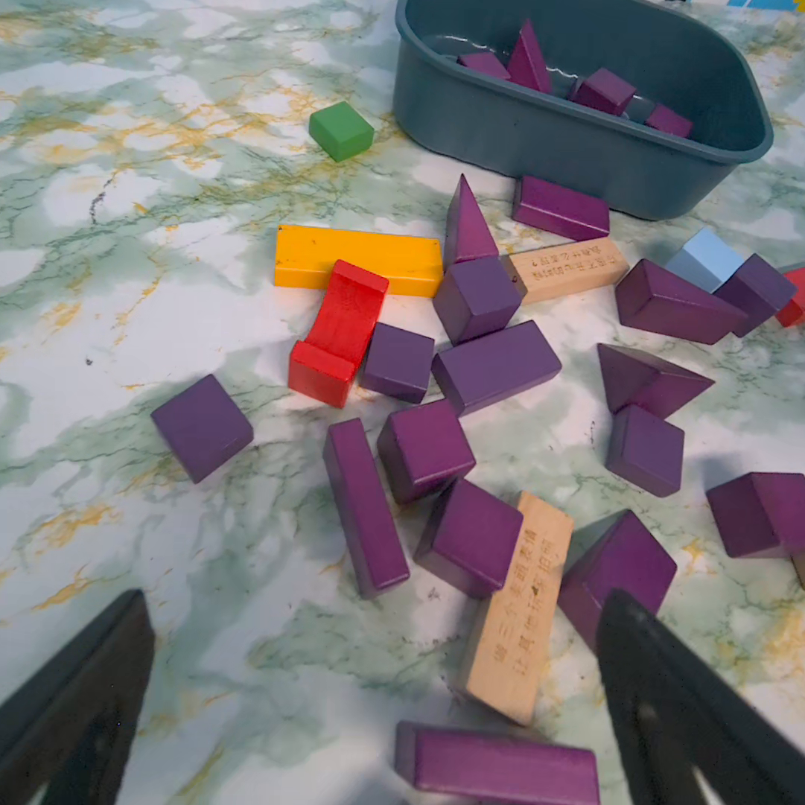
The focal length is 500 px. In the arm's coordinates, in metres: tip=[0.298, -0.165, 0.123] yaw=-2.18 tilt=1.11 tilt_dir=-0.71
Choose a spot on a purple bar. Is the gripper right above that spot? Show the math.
Purple bar: at (499, 765)
Going straight down, the gripper lands at: (307, 667)
Gap right in the picture ≈ 0.059 m
Gap up in the picture ≈ -0.026 m
Picture right, in the arm's axes = (cos(yaw), sin(yaw)) = (cos(-2.18), sin(-2.18)) = (-0.572, -0.820)
Picture up, in the arm's axes = (-sin(yaw), cos(yaw)) = (0.820, -0.572)
Move = gap right × picture right + gap up × picture up = 0.059 × (-0.572, -0.820) + (-0.026) × (0.820, -0.572) = (-0.055, -0.034) m
Goal = tip + move = (0.298, -0.165) + (-0.055, -0.034) = (0.243, -0.199) m
Distance to move = √((-0.055)² + (-0.034)²) = 0.065 m
Lined up (within 0.02 m)? 0.065 ≥ 0.02, so no
